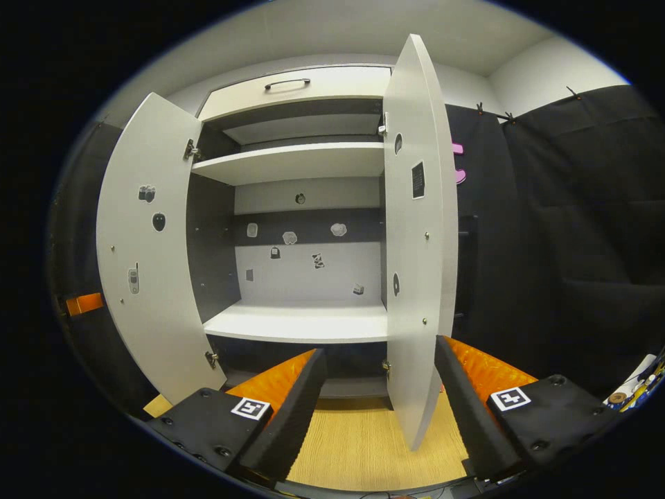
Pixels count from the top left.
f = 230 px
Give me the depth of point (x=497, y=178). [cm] Approximately 57.7 cm.
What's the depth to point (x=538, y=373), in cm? Roughly 49.5 cm from the viewpoint.
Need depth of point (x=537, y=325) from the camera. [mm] Somewhere near 520 mm.
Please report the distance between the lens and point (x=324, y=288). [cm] About 30.1 cm.
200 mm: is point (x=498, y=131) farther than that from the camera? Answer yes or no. yes
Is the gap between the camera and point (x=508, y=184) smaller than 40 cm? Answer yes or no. no
